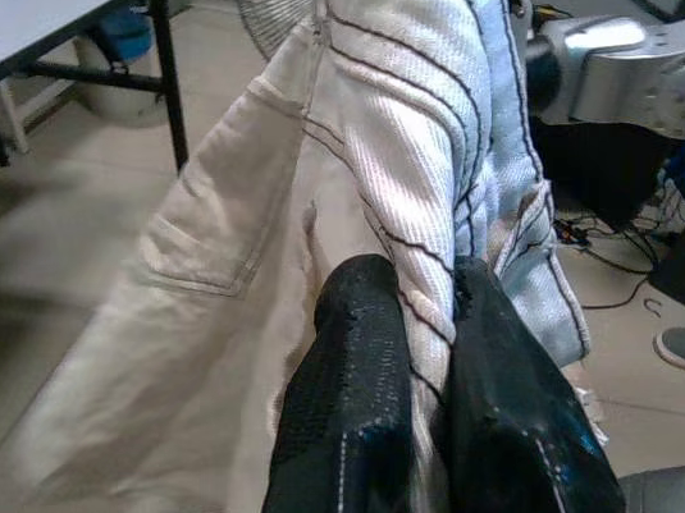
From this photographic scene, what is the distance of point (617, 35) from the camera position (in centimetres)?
27.9

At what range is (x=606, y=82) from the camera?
11.11 inches

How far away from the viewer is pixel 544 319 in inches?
5.45

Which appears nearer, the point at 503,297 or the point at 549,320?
the point at 503,297

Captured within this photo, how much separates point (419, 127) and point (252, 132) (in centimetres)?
10.2

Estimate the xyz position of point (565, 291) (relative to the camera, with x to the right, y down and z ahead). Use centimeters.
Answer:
(6.0, 0.9, 13.8)

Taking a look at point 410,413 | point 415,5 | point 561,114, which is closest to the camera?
point 410,413

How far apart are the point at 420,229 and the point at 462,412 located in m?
0.026

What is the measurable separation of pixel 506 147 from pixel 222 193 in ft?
0.351

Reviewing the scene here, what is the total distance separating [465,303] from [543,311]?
0.075 meters

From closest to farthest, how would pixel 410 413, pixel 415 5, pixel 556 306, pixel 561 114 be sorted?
pixel 410 413, pixel 415 5, pixel 556 306, pixel 561 114

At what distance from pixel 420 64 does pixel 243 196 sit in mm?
108

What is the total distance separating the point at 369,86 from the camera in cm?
8.7

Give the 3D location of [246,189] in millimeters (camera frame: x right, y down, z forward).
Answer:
(-33, -23, 179)

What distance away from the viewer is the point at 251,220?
0.588ft

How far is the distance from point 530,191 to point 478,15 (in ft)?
0.144

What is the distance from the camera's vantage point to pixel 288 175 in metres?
0.170

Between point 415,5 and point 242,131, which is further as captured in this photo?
point 242,131

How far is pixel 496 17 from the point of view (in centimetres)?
9.1

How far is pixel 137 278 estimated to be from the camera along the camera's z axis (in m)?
0.193

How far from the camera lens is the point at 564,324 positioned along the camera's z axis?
139mm

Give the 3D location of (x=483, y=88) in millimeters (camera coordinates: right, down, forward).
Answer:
(24, -29, 88)

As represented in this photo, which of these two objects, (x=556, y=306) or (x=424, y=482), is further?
(x=556, y=306)
